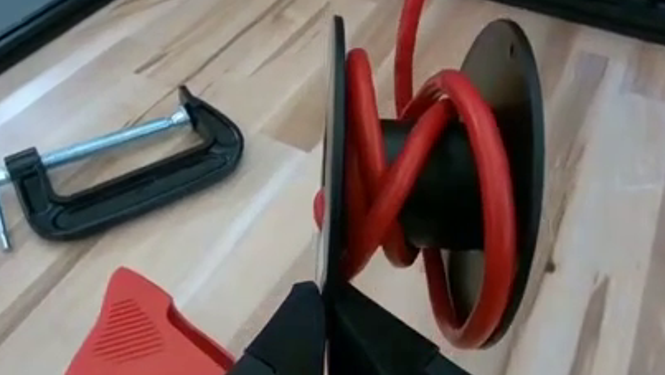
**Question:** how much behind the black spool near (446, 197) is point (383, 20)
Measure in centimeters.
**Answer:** 39.7 centimetres

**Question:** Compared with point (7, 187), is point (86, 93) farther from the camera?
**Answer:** yes

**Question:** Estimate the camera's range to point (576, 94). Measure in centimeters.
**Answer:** 45.2 centimetres

